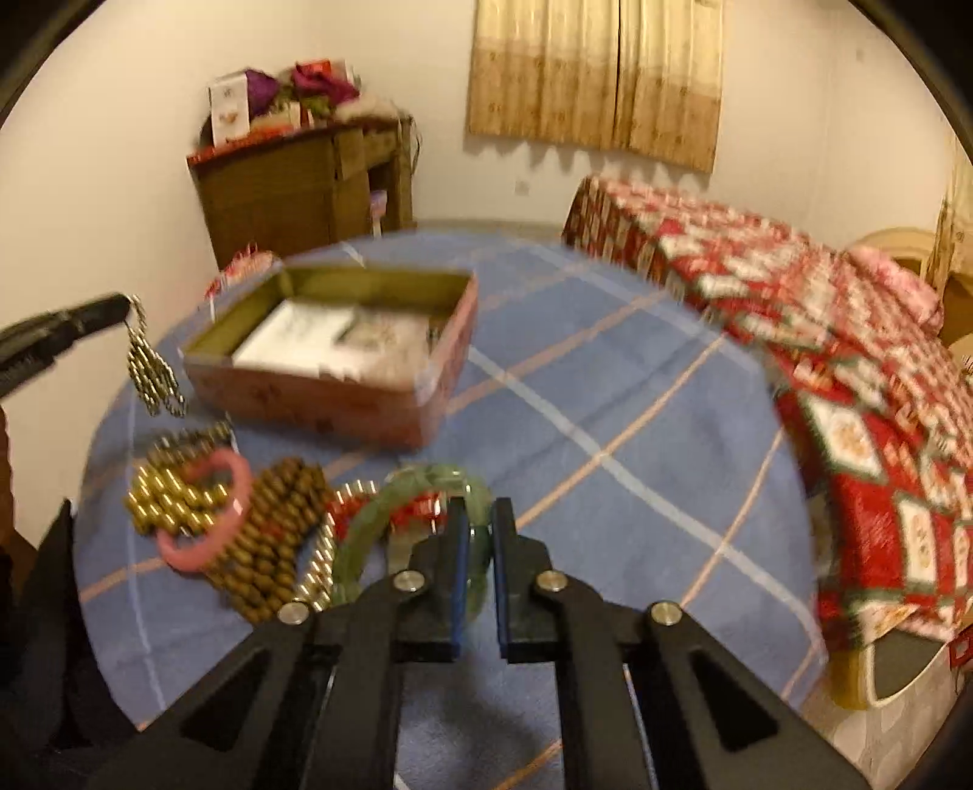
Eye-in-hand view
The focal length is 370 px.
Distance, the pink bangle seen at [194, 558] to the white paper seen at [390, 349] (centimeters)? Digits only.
20.7

